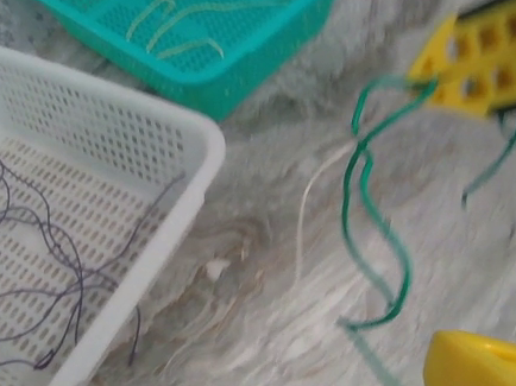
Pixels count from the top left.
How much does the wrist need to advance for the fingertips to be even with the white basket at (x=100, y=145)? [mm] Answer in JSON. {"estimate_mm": 357}
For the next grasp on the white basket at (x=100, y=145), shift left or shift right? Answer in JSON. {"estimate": "left"}
